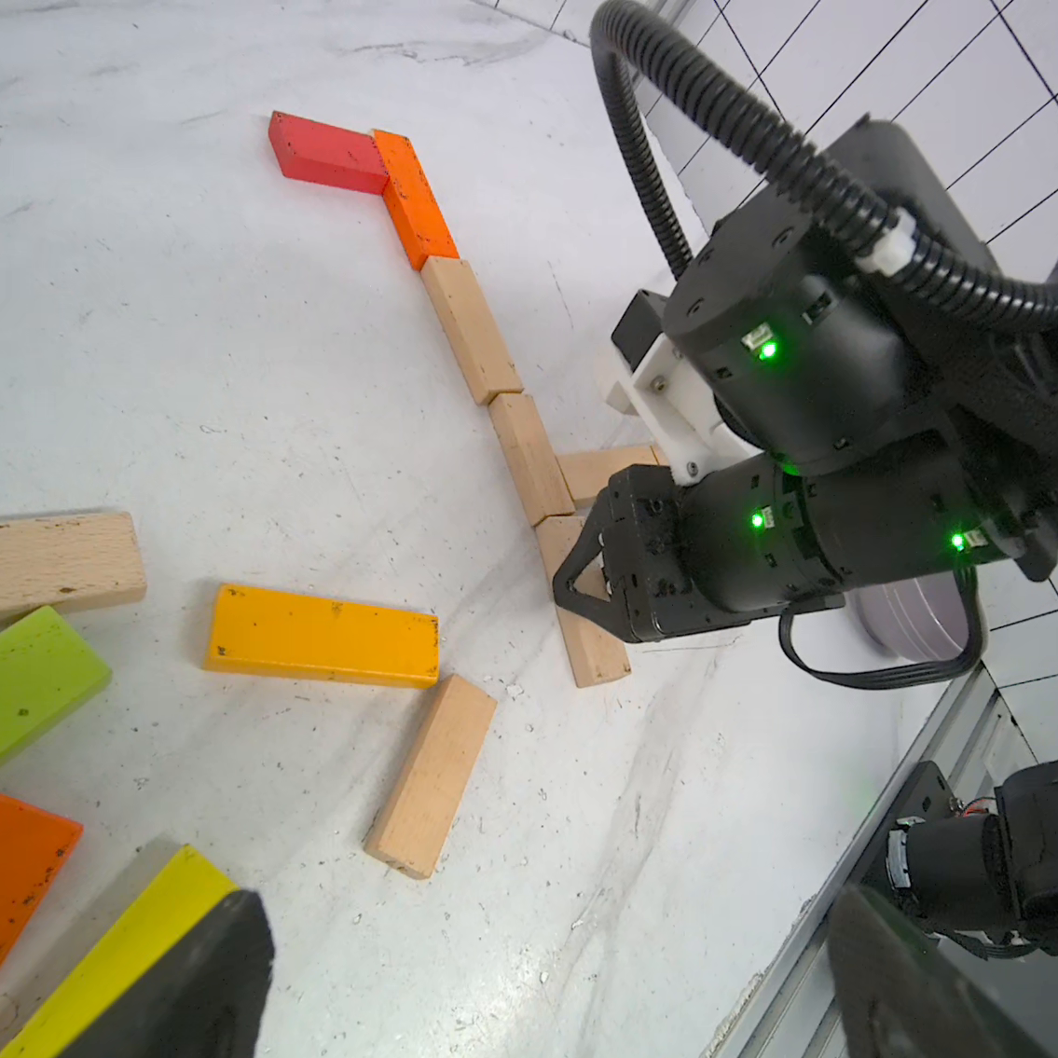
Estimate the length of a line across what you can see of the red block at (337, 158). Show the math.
Actual size ~ 6.4 cm
Endpoints: (271, 141), (386, 171)
Size in pixels = sqrt((386 - 271)**2 + (171 - 141)**2) = 119 px
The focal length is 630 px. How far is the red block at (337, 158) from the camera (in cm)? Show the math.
Depth = focal length * actual size / size in pixels = 630 * 6.4 / 119 = 33.9 cm
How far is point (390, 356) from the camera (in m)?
0.34
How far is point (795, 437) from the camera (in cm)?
16.8
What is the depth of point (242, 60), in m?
0.36
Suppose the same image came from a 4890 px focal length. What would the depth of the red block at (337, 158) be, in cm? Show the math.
Depth = focal length * actual size / size in pixels = 4890 * 6.4 / 119 = 263.0 cm
